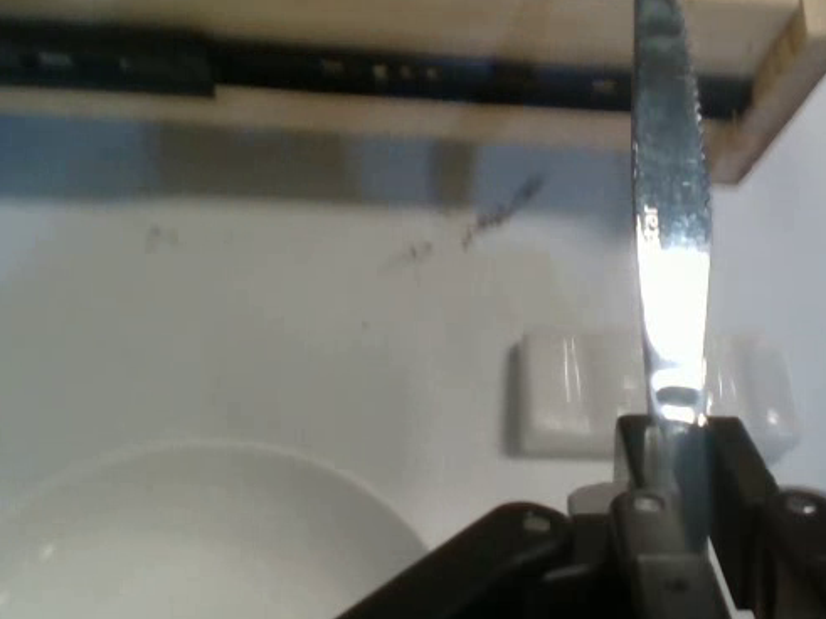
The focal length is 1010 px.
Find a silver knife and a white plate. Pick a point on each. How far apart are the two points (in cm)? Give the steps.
Silver knife: at (673, 219), depth ≈ 18.8 cm
White plate: at (162, 569), depth ≈ 33.7 cm
Offset across the image ≈ 17.6 cm
Depth offset = 33.7 - 18.8 = 14.9 cm
Straight-line distance = sqrt(offset across the image^2 + depth offset^2) = sqrt(17.6^2 + 14.9^2) = 23.1 cm
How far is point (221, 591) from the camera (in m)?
0.340
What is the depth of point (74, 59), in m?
0.327
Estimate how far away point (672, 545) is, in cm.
12.5
